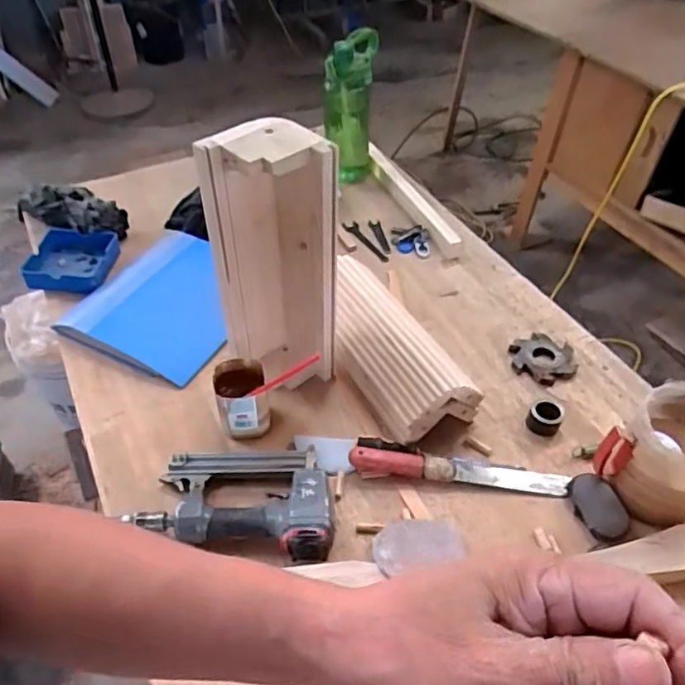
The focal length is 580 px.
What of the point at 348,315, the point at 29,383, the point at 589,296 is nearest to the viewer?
the point at 348,315

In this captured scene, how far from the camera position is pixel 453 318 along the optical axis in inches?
40.67

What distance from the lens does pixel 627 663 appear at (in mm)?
198

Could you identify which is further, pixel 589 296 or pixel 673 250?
pixel 589 296

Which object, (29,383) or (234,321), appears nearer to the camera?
(234,321)

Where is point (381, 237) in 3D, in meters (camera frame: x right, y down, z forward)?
(0.073, -0.203, 1.202)

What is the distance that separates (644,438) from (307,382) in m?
0.46

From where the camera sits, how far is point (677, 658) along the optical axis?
19.9 centimetres

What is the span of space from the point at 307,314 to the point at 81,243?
515mm

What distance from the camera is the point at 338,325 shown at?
89.8 centimetres

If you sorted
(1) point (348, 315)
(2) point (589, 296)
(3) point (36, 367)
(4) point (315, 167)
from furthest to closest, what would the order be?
(2) point (589, 296) > (3) point (36, 367) > (1) point (348, 315) > (4) point (315, 167)

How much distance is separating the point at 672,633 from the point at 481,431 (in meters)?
0.65

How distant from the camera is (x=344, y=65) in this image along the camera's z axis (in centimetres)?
120.3

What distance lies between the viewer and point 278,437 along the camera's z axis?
83.5cm

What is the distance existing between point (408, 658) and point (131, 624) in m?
0.15

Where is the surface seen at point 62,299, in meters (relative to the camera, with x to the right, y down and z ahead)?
(-0.499, -0.073, 1.016)

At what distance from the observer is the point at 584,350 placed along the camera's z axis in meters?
0.97

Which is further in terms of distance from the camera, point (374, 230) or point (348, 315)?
point (374, 230)

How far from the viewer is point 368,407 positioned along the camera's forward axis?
2.832ft

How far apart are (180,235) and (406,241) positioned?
1.416 ft

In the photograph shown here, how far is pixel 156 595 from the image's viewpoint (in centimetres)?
26.7

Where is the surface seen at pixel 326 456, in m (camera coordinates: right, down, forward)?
(-0.024, 0.162, 0.797)

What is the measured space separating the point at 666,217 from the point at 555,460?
4.711 feet
